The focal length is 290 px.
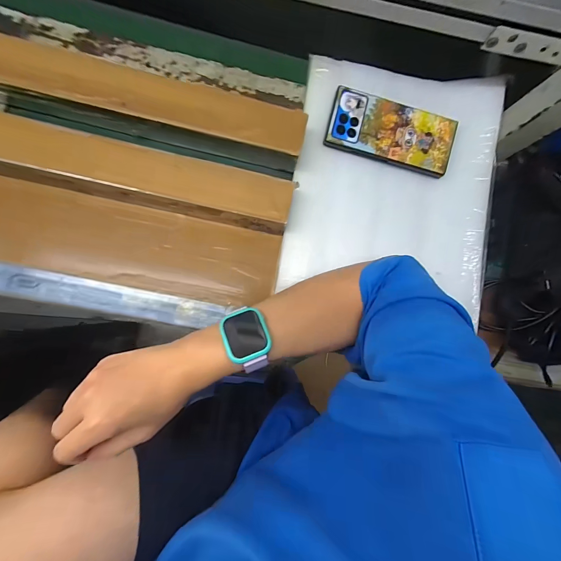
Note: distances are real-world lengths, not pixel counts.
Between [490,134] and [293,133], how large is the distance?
24.9 centimetres

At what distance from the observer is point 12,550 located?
25.0 cm

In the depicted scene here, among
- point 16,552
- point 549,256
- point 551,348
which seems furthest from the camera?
point 549,256

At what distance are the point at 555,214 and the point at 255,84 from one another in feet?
1.380

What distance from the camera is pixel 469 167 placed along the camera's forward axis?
1.213ft

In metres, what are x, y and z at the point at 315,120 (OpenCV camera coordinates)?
(0.045, -0.203, 0.366)

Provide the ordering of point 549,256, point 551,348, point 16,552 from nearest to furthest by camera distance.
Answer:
point 16,552 → point 551,348 → point 549,256

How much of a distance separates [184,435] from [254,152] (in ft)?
1.234

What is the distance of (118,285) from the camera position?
1.104ft

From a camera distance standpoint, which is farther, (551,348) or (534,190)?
(534,190)

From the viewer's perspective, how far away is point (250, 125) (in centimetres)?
32.4

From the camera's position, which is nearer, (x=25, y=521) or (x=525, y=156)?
(x=25, y=521)

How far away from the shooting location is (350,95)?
14.03 inches

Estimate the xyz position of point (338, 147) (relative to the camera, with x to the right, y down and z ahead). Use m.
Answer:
(0.075, -0.171, 0.370)

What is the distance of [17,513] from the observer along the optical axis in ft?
0.894

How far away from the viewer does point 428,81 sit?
1.244 ft

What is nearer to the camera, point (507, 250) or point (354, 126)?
point (354, 126)

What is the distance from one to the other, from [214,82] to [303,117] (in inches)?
5.38

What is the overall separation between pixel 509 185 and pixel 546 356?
233 mm

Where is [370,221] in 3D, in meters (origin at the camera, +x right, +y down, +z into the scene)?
(0.115, -0.076, 0.370)

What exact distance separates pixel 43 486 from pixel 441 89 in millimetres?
653

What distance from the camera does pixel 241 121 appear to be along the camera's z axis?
12.68 inches

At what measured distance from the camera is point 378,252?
1.195ft
